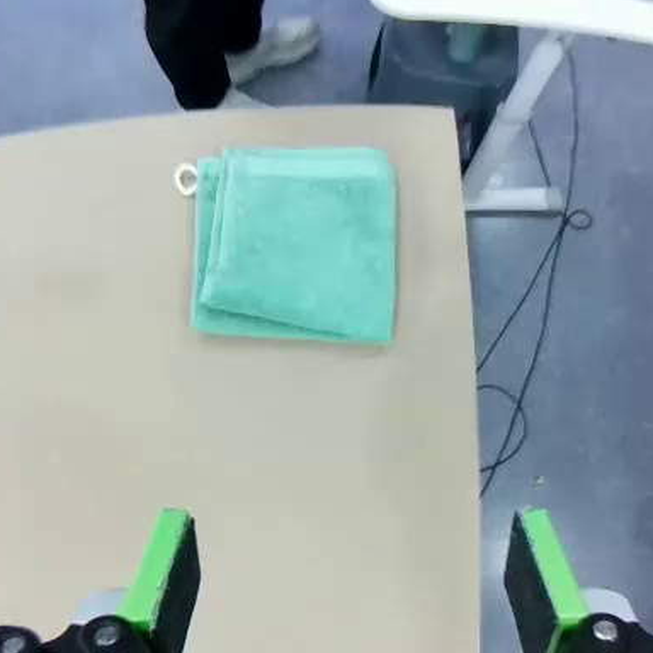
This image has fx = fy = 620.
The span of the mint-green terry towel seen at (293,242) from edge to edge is 183 millimeters.
